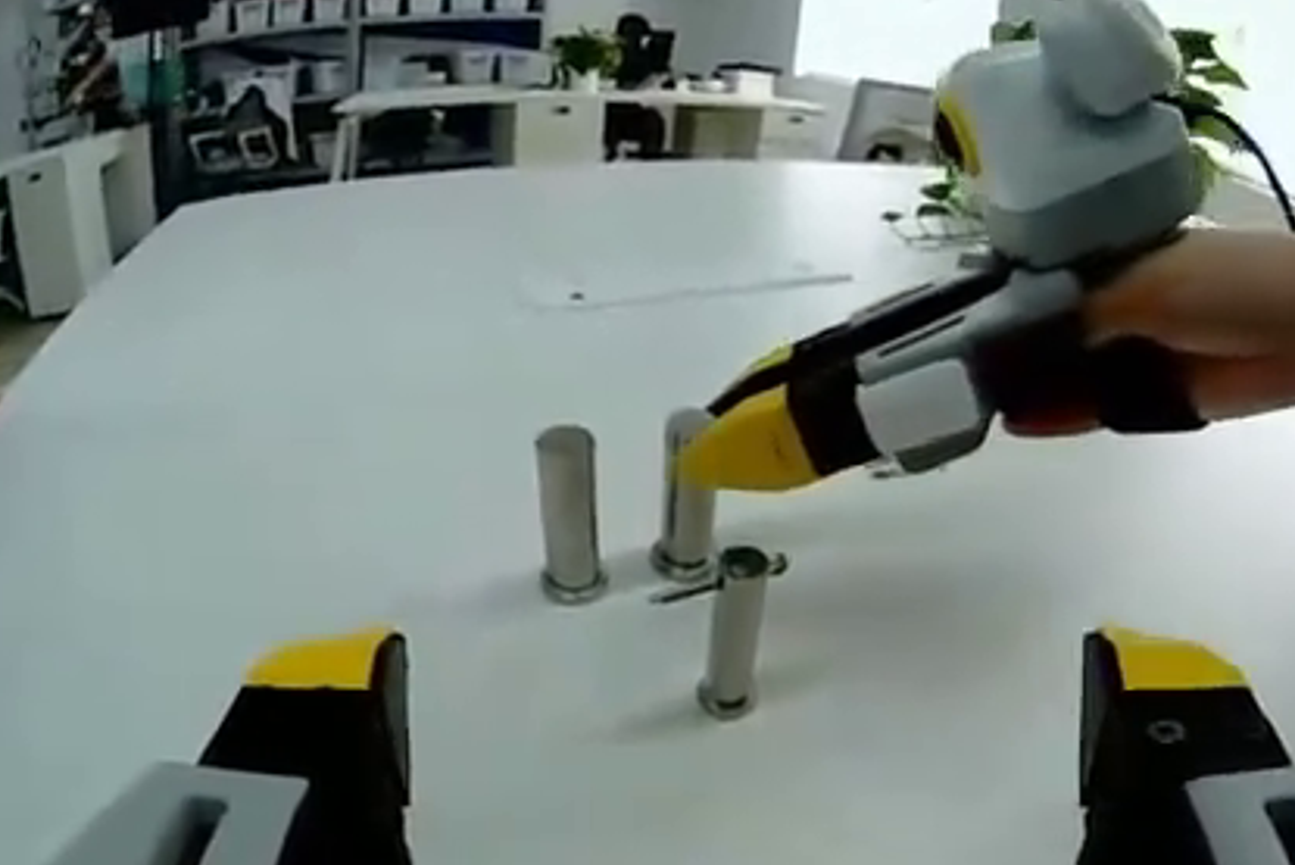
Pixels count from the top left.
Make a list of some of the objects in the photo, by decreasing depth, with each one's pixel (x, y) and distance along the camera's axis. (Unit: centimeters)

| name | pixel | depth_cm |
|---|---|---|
| white storage bin | [522, 70] | 460.8 |
| white storage bin | [469, 67] | 453.7 |
| green potted plant | [588, 54] | 315.6 |
| white desk | [535, 126] | 275.3 |
| silver metal cylinder | [684, 548] | 24.3 |
| silver metal cylinder | [572, 569] | 22.5 |
| silver metal cylinder | [725, 691] | 18.8 |

